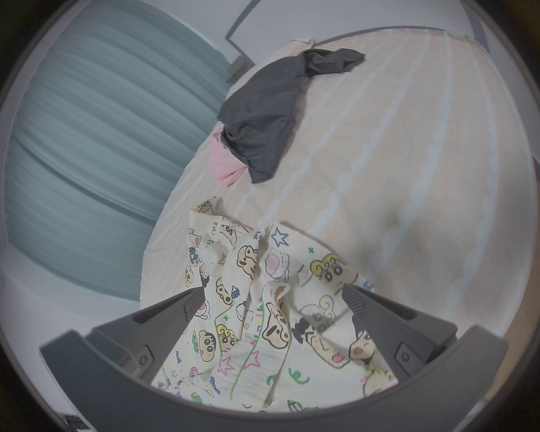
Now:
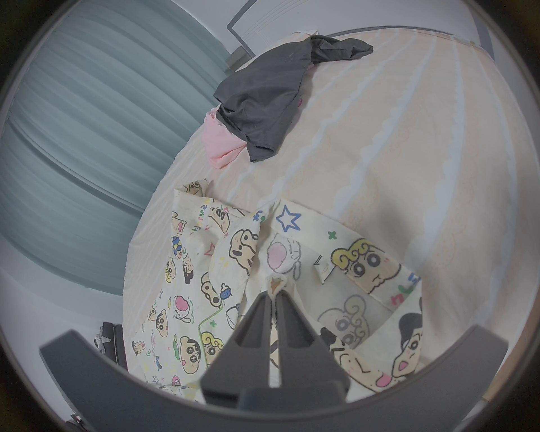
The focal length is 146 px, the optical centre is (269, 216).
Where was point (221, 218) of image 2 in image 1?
[230, 233]
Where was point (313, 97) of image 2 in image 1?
[305, 118]
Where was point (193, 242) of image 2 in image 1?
[208, 253]
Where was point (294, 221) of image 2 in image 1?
[283, 239]
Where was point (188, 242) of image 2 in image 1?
[203, 253]
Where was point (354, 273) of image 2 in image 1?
[325, 279]
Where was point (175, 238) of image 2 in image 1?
[191, 248]
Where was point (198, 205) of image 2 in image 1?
[211, 222]
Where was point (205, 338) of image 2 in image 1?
[220, 329]
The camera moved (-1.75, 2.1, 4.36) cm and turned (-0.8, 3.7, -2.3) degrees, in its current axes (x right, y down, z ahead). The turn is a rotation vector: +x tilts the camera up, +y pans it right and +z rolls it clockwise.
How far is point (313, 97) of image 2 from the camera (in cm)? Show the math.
In image 1: (305, 118)
Lens distortion: too large to triangulate
Estimated depth ≈ 22.3 cm
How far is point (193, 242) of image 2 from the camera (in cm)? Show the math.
In image 1: (208, 253)
Lens distortion: too large to triangulate
Estimated depth ≈ 18.9 cm
